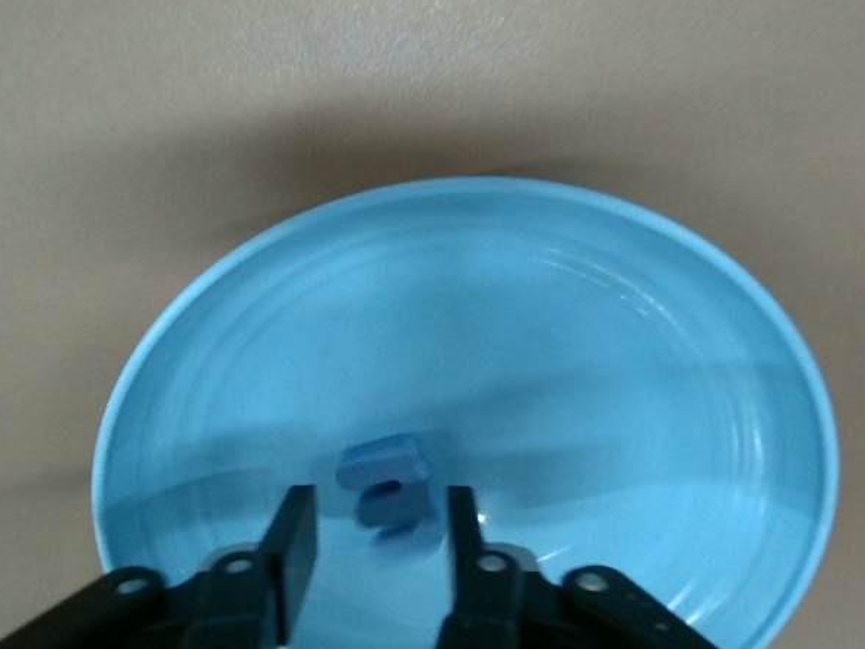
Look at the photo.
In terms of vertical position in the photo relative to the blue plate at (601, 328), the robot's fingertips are further down.
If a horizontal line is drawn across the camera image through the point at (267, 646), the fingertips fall above it.
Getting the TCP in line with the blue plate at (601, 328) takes 0.058 m right and 0.058 m up.
